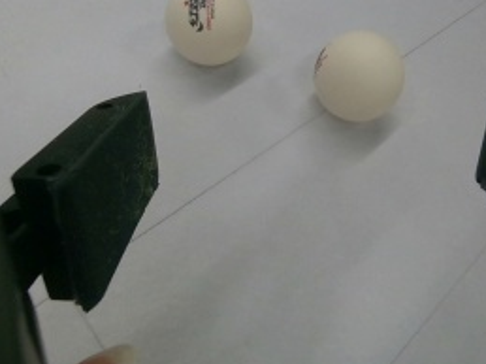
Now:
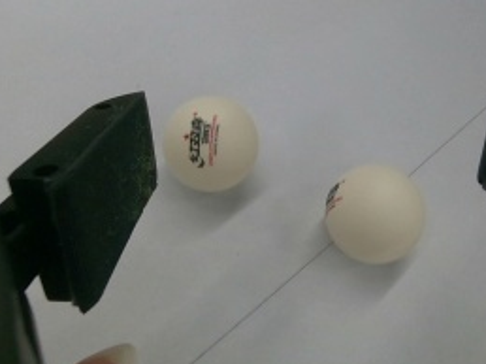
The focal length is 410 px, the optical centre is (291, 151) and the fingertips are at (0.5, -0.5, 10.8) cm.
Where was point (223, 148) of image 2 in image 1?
[219, 14]
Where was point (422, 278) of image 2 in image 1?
[406, 142]
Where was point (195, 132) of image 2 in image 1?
out of view
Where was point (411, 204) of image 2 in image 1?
[392, 63]
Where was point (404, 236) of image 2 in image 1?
[385, 94]
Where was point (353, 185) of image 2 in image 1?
[338, 46]
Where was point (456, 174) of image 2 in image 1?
[441, 63]
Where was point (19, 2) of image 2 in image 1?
out of view
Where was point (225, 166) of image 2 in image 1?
[221, 33]
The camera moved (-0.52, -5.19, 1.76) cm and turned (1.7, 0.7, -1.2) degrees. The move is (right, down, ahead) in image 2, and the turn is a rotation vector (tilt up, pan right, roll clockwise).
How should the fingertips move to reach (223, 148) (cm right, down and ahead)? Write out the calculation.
In image 1: (219, 14)
Lens distortion: small
Corrected for the turn = (219, 14) rotated by (-1.7, -0.7, 1.2) degrees = (217, 26)
Parallax in y = 26 - 148 = -122 px
Pixels from centre = 26 - 151 = -125 px
Depth = (focal length * move down - pixels from centre * move ahead) / parallax = (410 * (-5.19) - (-125) * 1.76) / (-122) = (-2127.9 - (-220)) / (-122) = -1907.9 / (-122) = 15.6 cm
Right of the camera = (x - centre x) * depth / focal length = (223 - 291) * 15.6 / 410 = -2.6 cm
Down from the camera = (y - centre y) * depth / focal length = (148 - 151) * 15.6 / 410 = -0.1 cm
Offset = (right, down, depth) - fingertips = (-2.6, -0.1, 15.6) - (0.5, -0.5, 10.8) = (-3.1, 0.4, 4.8) cm
Would the fingertips close on that exact spot? no
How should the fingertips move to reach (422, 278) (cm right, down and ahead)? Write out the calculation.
In image 1: (406, 142)
Lens distortion: small
Corrected for the turn = (406, 142) rotated by (-1.7, -0.7, 1.2) degrees = (401, 157)
Parallax in y = 157 - 278 = -121 px
Pixels from centre = 157 - 151 = 6 px
Depth = (focal length * move down - pixels from centre * move ahead) / parallax = (410 * (-5.19) - 6 * 1.76) / (-121) = (-2127.9 - 10.56) / (-121) = -2138.46 / (-121) = 17.7 cm
Right of the camera = (x - centre x) * depth / focal length = (422 - 291) * 17.7 / 410 = 5.7 cm
Down from the camera = (y - centre y) * depth / focal length = (278 - 151) * 17.7 / 410 = 5.5 cm
Offset = (right, down, depth) - fingertips = (5.7, 5.5, 17.7) - (0.5, -0.5, 10.8) = (5.2, 6.0, 6.9) cm
Would the fingertips close on that exact spot? no
